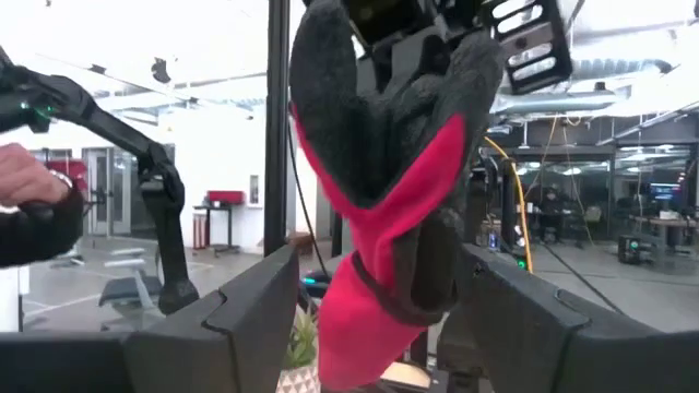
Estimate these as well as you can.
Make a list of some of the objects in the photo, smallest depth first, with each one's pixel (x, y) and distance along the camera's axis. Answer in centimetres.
1. potted green plant: [299, 372]; 52.4 cm
2. gray office chair: [133, 296]; 261.7 cm
3. computer monitor: [659, 191]; 515.9 cm

